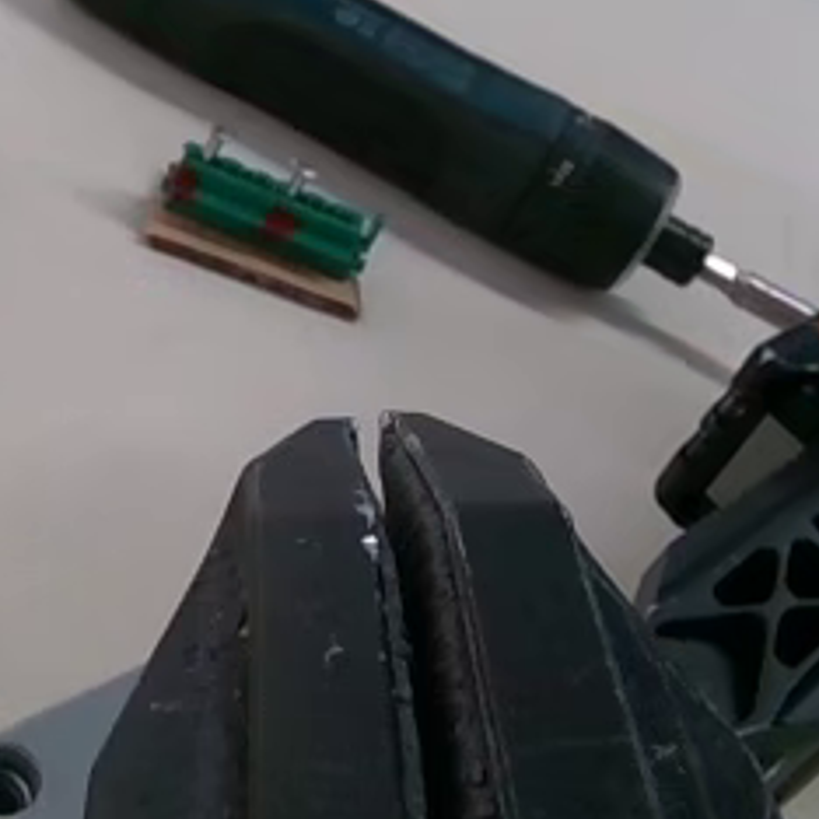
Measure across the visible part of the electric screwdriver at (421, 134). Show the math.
Physical size ≈ 3.7 cm
Edge pixels: (395, 183), (466, 50)
Size in pixels = √((466 − 395)² + (183 − 50)²) = 151 px
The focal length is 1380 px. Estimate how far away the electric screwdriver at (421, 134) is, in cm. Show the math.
Distance from the camera = focal length × physical size ÷ size in pixels = 1380 × 3.7 ÷ 151 = 33.8 cm
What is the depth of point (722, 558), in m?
0.169
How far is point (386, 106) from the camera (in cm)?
33.7
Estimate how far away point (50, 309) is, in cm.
26.9
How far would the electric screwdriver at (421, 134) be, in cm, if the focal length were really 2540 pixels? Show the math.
Distance from the camera = focal length × physical size ÷ size in pixels = 2540 × 3.7 ÷ 151 = 62.2 cm
